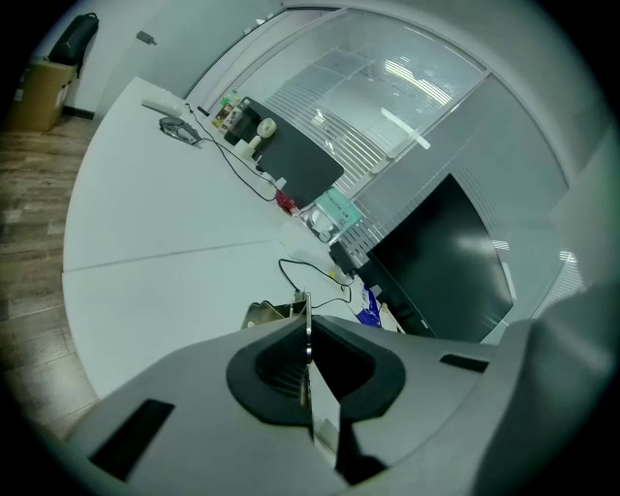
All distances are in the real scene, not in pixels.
Can you measure point (415, 331) to point (351, 307)? 40.6 cm
Not the pixel distance, the real one: how far is point (380, 265) from point (400, 127)? 57.2 cm
Now determine: point (351, 307) or point (380, 265), which is farther from the camera? Point (380, 265)
Give me the depth of point (415, 331). 44.8 cm
